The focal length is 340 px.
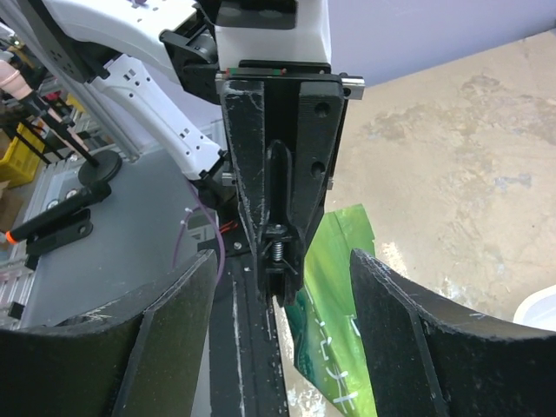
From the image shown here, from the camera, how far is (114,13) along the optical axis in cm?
31.7

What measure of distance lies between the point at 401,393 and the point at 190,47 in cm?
28.7

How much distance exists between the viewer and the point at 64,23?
1.197 feet

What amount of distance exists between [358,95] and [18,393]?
0.596ft

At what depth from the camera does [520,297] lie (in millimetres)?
467

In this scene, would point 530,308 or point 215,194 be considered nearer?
point 530,308

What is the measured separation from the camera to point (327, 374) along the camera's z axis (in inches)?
13.11

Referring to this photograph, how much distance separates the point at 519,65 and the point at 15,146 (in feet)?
8.729

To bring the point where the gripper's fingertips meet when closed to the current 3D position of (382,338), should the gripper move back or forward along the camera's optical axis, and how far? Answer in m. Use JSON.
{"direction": "back", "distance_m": 0.051}

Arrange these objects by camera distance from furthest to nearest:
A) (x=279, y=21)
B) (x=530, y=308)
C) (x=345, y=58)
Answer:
(x=345, y=58)
(x=530, y=308)
(x=279, y=21)

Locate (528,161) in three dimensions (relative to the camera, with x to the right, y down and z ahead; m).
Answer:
(0.417, -0.090, 0.578)

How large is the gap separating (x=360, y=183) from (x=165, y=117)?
0.359 m

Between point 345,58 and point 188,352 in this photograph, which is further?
point 345,58

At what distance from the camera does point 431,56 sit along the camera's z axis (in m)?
0.788

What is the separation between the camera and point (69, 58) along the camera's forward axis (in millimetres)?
404

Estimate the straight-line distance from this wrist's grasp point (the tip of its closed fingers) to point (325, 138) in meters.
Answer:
0.067

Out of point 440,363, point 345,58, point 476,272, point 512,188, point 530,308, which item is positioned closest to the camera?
point 440,363

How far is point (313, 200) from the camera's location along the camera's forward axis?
189 millimetres

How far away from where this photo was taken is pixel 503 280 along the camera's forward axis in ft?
1.590

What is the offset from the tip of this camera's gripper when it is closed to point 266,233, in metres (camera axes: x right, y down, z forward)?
(-0.008, -0.008, 0.019)

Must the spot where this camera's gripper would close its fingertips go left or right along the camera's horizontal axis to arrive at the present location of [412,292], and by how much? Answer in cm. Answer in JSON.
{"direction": "right", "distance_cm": 3.6}

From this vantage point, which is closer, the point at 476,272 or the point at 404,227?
the point at 476,272

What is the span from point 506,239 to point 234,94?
0.512 meters

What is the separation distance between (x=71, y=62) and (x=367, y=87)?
0.620 m

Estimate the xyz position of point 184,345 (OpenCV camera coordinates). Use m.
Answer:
(-0.031, 0.041, 0.105)

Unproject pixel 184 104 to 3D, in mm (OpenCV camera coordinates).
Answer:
(-235, -255, 797)

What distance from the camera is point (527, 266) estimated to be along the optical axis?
0.487 m
